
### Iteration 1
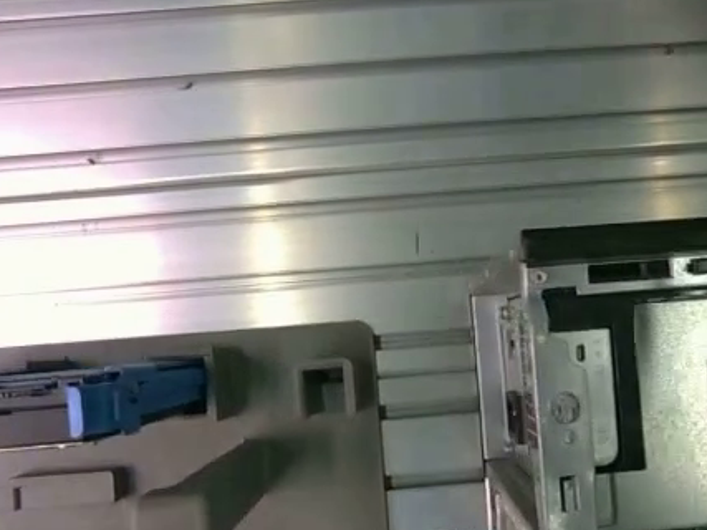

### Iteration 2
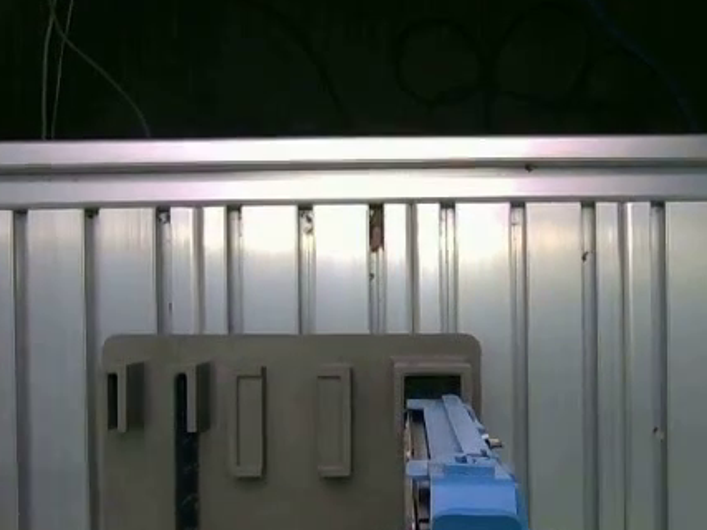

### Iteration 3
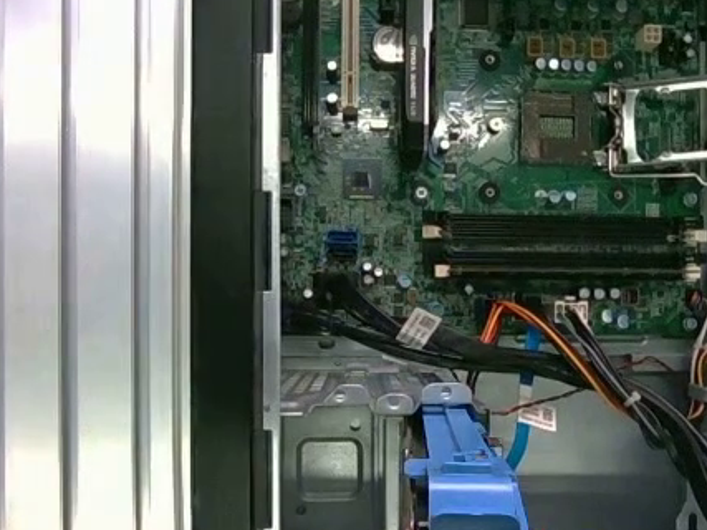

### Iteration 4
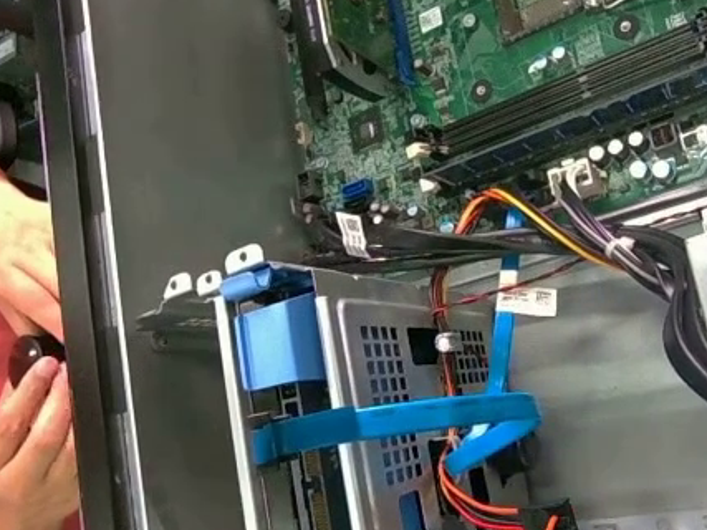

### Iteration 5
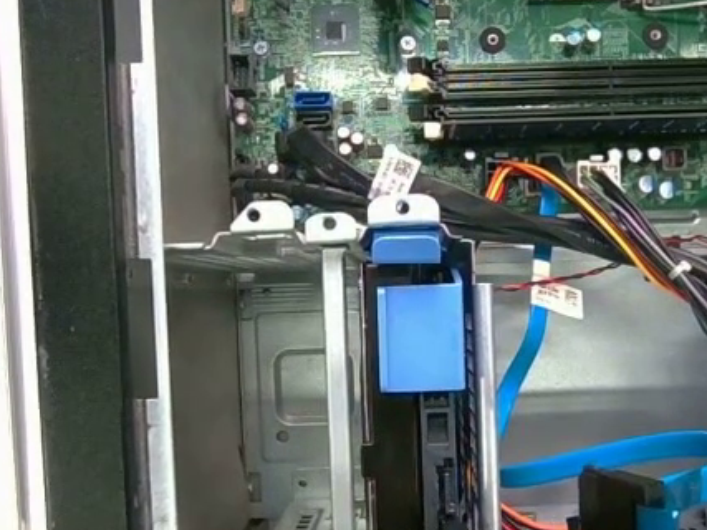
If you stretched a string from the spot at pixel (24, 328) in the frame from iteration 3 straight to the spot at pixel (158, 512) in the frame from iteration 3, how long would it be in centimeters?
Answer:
approximately 12.8 cm
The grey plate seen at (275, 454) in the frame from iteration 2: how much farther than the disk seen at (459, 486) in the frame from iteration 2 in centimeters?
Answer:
approximately 22.7 cm
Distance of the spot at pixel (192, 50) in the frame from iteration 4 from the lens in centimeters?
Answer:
approximately 34.9 cm
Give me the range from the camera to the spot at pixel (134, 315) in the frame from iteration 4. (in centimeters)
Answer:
approximately 25.9 cm
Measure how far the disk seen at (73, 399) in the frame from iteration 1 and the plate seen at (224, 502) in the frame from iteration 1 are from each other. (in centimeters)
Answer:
approximately 7.6 cm
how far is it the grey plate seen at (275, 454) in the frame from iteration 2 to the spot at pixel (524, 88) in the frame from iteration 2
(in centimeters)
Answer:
approximately 100.6 cm
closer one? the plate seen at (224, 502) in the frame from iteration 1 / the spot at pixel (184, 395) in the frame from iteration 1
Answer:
the plate seen at (224, 502) in the frame from iteration 1
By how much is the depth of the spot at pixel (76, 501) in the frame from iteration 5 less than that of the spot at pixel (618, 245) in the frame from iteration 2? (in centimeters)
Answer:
21.3 cm
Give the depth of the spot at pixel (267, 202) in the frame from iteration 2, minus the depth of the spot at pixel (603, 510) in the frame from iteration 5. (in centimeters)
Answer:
26.3 cm
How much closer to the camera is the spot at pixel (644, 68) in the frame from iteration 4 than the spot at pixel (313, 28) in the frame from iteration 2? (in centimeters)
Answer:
95.3 cm
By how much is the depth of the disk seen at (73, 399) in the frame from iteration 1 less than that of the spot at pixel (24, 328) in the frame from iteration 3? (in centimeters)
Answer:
17.0 cm
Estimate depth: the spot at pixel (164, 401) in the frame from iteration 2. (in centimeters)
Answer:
approximately 36.5 cm
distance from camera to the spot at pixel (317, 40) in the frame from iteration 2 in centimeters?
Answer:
approximately 123.7 cm
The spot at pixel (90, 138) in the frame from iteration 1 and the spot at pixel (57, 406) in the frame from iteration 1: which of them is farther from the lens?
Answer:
the spot at pixel (90, 138) in the frame from iteration 1
